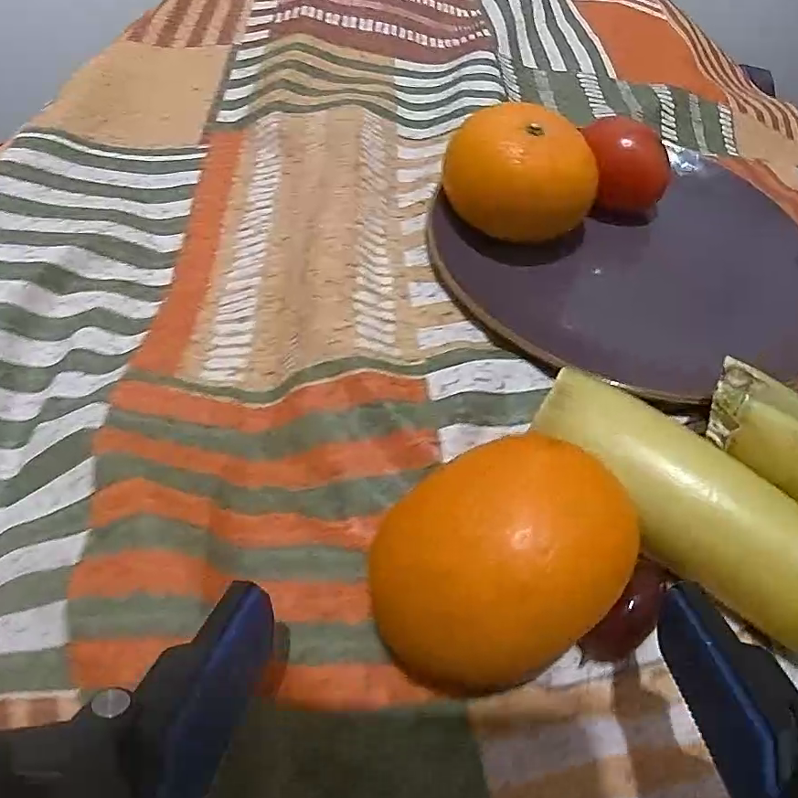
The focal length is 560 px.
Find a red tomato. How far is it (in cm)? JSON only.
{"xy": [631, 155], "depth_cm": 22.9}
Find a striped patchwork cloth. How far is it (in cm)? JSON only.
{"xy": [174, 349], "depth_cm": 19.1}
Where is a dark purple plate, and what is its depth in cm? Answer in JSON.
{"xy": [646, 308], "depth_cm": 21.9}
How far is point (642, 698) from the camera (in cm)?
12.5
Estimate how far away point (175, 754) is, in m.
0.06
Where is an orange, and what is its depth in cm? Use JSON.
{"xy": [509, 551], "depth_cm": 10.5}
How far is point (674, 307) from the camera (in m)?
0.22
